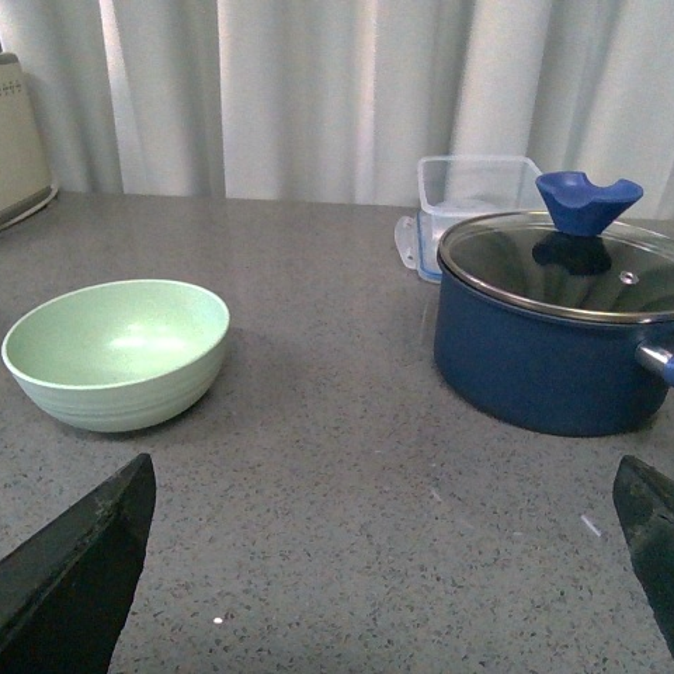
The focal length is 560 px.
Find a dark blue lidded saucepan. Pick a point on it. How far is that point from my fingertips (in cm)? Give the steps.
Where the fingertips would meet: at (371, 469), depth ≈ 10.0 cm
Dark blue lidded saucepan: at (572, 319), depth ≈ 30.2 cm
Ahead = object depth - fingertip depth = 30.2 - 10.0 = 20.2 cm
Right of the fingertips ≈ 12.4 cm
Down from the fingertips ≈ -3.6 cm
Straight-line distance = sqrt(ahead^2 + right^2 + down^2) = sqrt(20.2^2 + 12.4^2 + (-3.6)^2) = 24.0 cm
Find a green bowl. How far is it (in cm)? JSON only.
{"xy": [115, 354], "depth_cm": 40.4}
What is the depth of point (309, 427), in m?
0.358
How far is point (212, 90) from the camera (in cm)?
73.9
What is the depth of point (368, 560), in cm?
27.1
